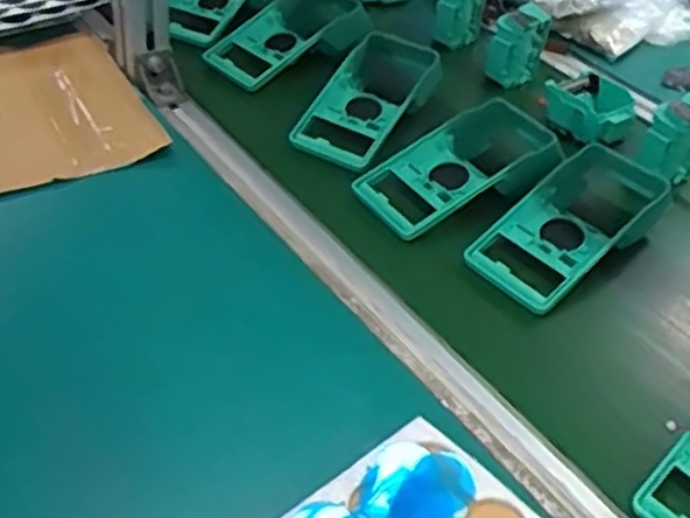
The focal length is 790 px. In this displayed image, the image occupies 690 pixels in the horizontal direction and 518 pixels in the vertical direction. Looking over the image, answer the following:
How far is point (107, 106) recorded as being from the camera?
76.1 centimetres

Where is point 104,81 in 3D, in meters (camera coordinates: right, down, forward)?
(-0.245, -0.181, 0.791)

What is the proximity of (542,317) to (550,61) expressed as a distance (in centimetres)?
41.0

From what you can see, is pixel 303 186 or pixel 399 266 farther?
pixel 303 186

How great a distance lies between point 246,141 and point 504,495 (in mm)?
451

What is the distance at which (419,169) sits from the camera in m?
0.698

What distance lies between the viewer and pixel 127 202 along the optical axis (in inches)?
26.65

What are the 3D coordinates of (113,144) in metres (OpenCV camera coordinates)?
(-0.212, -0.105, 0.713)

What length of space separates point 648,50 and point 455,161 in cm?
41.6

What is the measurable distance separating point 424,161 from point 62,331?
1.133 feet

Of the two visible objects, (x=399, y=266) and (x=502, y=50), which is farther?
(x=502, y=50)

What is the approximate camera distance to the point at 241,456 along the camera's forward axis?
2.064 feet

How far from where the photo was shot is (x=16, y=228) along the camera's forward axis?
2.085 ft

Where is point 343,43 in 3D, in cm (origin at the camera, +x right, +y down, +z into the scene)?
(-0.2, -24.1, 87.6)

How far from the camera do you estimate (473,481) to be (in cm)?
43.7

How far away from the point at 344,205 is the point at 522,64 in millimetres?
310

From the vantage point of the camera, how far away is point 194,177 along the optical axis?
0.681 m

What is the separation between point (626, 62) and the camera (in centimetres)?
94.9

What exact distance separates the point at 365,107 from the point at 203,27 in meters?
0.237

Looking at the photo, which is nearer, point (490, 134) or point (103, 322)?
point (103, 322)

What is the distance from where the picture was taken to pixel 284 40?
0.863 m

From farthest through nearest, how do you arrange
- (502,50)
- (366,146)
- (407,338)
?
1. (502,50)
2. (366,146)
3. (407,338)

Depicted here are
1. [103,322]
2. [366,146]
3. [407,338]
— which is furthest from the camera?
[366,146]
